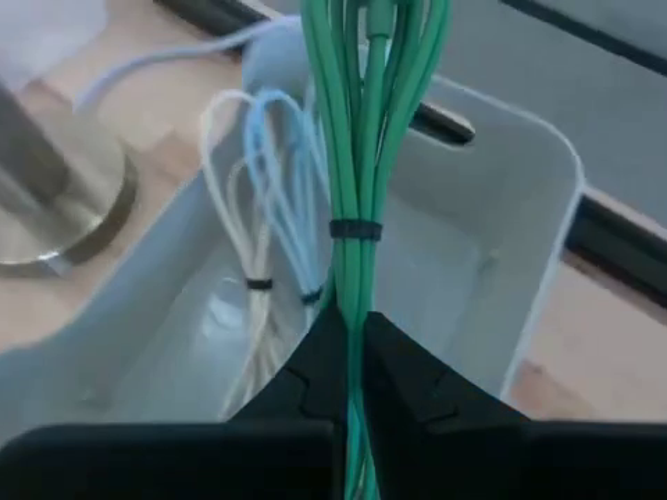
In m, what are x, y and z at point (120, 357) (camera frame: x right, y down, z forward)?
(-0.089, 0.045, 0.184)

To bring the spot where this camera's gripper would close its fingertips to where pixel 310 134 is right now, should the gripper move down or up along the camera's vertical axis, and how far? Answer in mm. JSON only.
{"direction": "up", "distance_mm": 66}

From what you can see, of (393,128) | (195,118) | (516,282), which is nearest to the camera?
(393,128)

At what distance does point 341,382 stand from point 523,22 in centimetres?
171.1

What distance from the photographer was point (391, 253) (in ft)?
0.760

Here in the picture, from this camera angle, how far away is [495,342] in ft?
0.542

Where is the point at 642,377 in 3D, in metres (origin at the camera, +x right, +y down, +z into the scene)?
(0.139, 0.058, 0.212)

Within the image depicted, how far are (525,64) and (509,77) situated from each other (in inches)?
3.03

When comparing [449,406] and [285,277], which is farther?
[285,277]

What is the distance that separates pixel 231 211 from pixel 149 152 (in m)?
0.091

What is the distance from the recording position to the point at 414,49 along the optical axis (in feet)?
0.308

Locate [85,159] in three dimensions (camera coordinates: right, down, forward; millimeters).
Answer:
(-129, -47, 230)

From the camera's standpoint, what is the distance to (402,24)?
0.094 meters

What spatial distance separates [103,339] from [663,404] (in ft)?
0.785

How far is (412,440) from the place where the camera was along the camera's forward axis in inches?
2.57

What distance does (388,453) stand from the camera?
0.076m

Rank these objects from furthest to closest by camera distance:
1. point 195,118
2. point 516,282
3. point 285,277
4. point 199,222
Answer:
point 195,118, point 285,277, point 199,222, point 516,282

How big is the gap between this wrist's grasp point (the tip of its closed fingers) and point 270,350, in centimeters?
10.2

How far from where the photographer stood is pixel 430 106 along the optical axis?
18.5 centimetres

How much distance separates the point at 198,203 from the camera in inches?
7.36

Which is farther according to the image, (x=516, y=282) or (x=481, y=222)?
(x=481, y=222)

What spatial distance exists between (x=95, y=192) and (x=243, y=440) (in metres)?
0.223

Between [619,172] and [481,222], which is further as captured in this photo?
[619,172]

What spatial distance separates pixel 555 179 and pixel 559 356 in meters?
0.091

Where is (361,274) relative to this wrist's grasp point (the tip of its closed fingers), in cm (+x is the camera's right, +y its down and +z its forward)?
(0.1, -1.4, -1.6)

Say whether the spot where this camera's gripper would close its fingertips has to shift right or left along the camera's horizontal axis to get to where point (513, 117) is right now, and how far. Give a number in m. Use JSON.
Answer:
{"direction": "right", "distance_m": 0.060}

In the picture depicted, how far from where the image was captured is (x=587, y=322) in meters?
0.221
